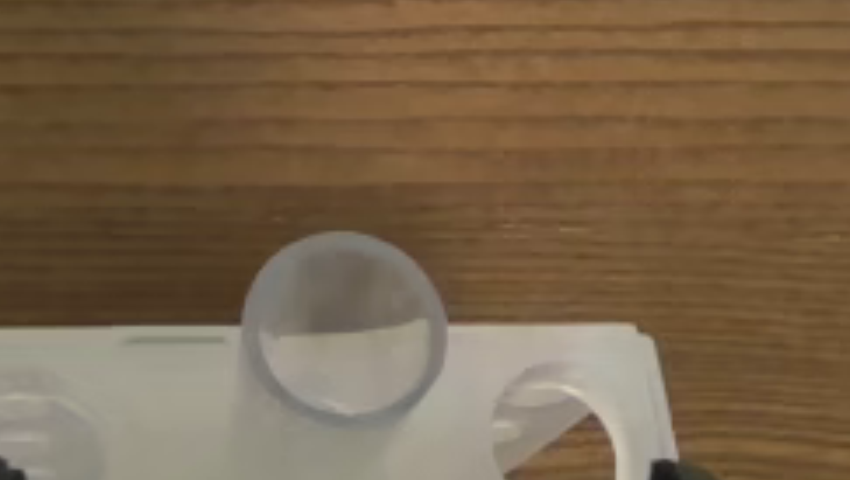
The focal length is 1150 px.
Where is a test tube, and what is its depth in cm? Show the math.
Position in the image: (341, 306)
Opposite edges: (241, 371), (430, 386)
Size in pixels = sqrt((430 - 241)^2 + (386 - 371)^2) = 190 px
Real size ≈ 2.2 cm
Depth = focal length * real size / size in pixels = 1150 * 2.2 / 190 = 13.3 cm
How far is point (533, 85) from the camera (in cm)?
27.0
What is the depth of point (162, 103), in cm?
24.8
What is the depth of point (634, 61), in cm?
27.9
